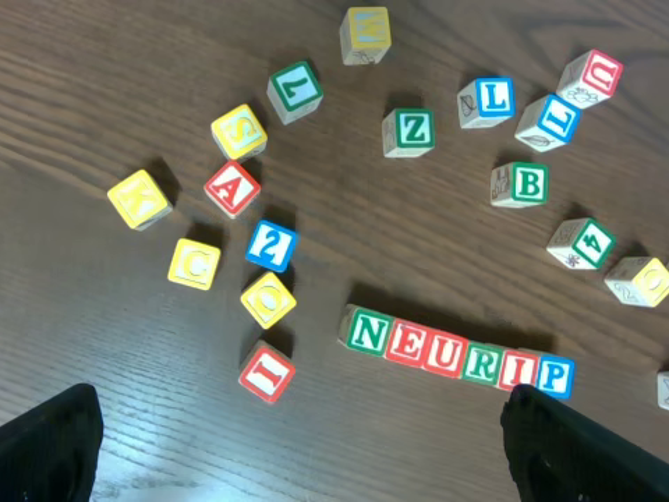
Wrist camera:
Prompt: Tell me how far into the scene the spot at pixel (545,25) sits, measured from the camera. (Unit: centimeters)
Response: I'd say 40.0 cm.

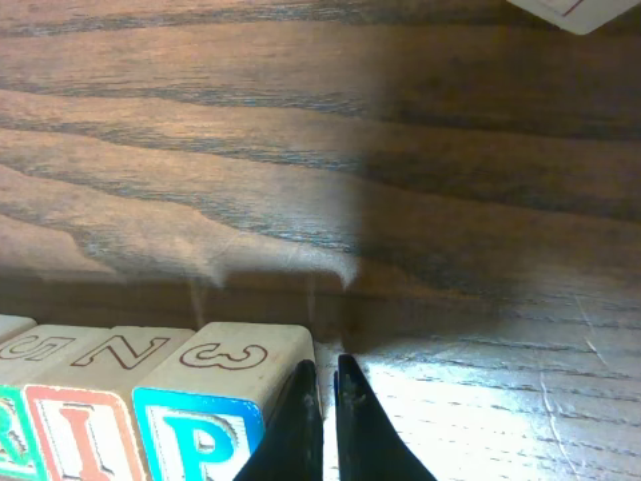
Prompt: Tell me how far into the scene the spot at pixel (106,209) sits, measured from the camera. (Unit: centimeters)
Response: I'd say 11.5 cm.

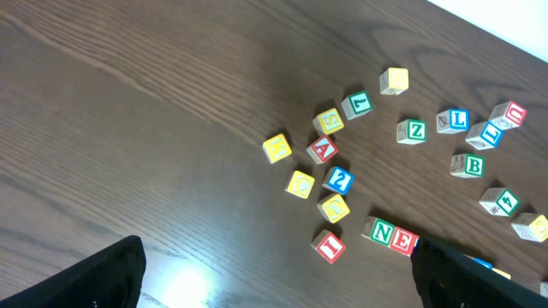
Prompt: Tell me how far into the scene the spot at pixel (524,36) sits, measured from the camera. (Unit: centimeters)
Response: I'd say 45.3 cm.

